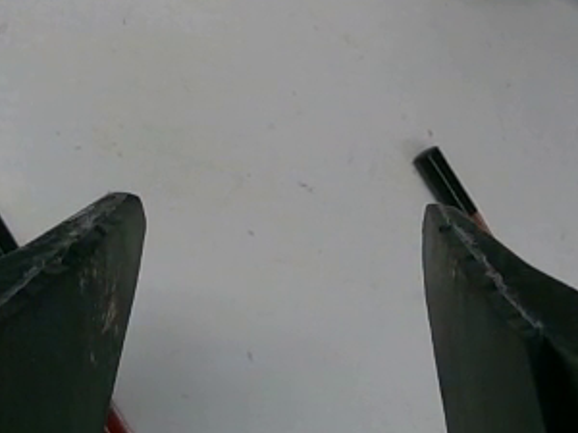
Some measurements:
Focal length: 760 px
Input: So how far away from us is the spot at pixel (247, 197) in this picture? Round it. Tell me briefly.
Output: That's 32 centimeters.
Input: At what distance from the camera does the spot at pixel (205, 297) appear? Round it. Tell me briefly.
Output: Around 31 centimeters.
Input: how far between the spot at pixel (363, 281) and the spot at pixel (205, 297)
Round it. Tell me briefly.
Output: Approximately 8 centimeters.
